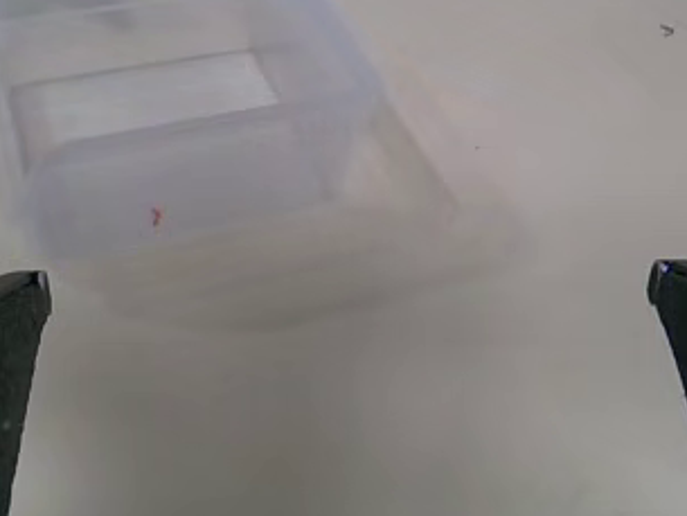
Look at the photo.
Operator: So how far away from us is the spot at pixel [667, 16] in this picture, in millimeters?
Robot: 365 mm
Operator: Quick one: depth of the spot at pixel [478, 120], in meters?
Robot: 0.306 m
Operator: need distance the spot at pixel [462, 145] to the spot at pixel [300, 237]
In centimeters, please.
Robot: 7.0 cm
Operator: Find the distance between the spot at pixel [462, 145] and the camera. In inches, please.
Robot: 11.7 in
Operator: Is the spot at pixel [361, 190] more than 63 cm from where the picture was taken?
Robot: no
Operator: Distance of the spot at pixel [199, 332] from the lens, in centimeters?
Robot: 23.4 cm
